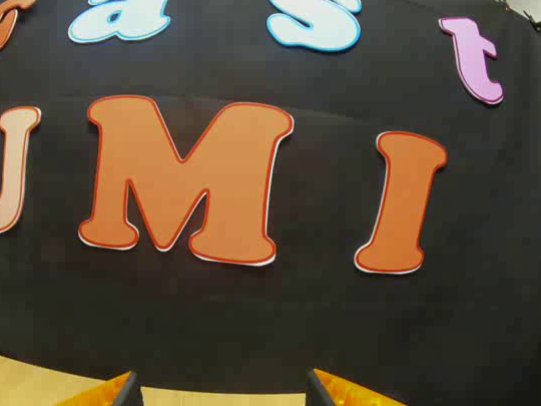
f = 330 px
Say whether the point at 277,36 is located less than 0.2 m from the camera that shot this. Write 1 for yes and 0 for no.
0
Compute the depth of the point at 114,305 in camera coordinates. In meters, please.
The point at 114,305 sits about 0.513 m away.
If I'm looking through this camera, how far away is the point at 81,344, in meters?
0.513 m.
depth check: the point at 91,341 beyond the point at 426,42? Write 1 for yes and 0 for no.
0
